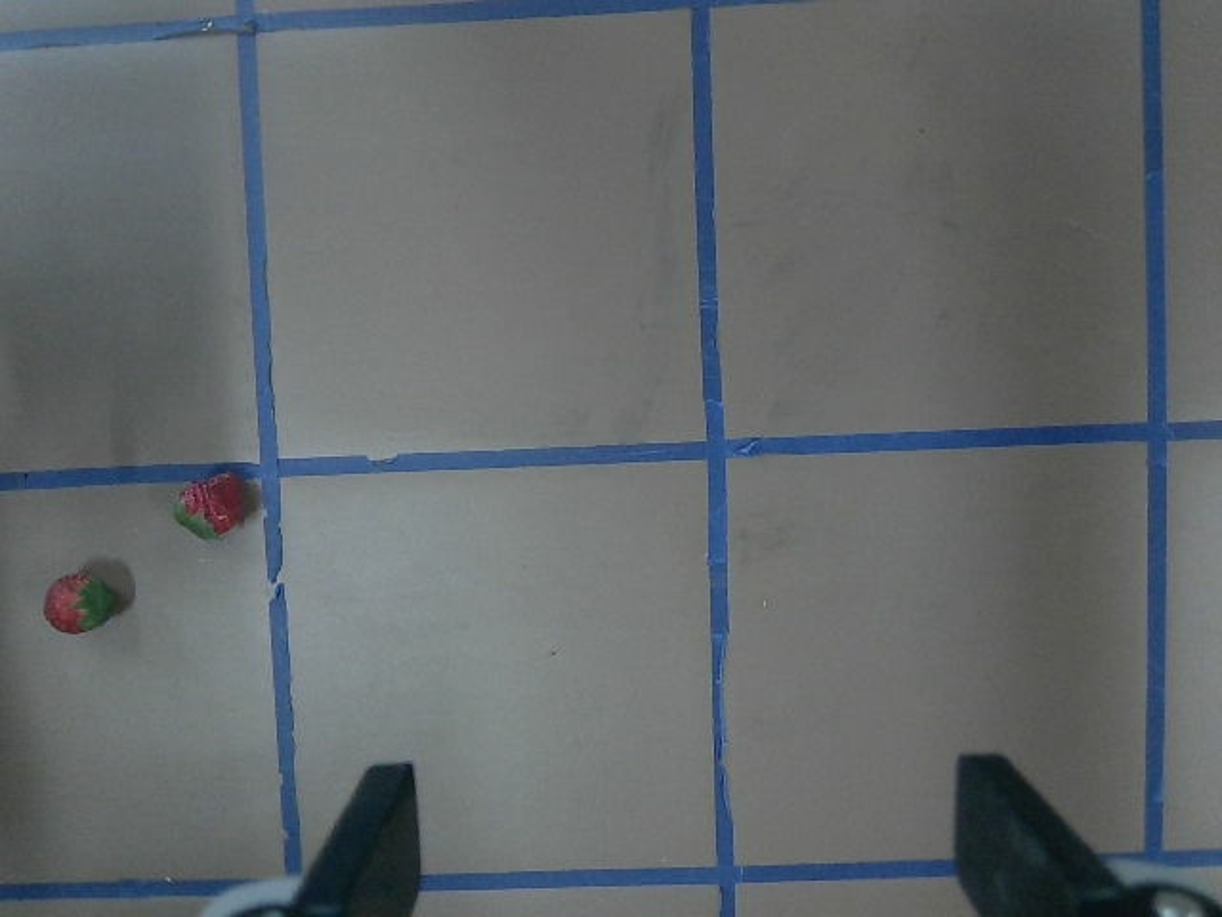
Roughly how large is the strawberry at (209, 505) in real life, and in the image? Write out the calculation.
True span ≈ 3.0 cm
Edge pixels: (202, 482), (220, 536)
Apparent span = √((220 − 202)² + (536 − 482)²) = 57 px
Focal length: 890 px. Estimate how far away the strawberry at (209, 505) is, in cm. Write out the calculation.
Distance = focal length × true span ÷ apparent span = 890 × 3.0 ÷ 57 = 46.8 cm
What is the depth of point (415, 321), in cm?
47.8
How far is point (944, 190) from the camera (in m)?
0.468
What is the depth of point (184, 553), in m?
0.488
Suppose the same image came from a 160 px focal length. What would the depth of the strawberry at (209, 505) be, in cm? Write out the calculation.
Distance = focal length × true span ÷ apparent span = 160 × 3.0 ÷ 57 = 8.4 cm
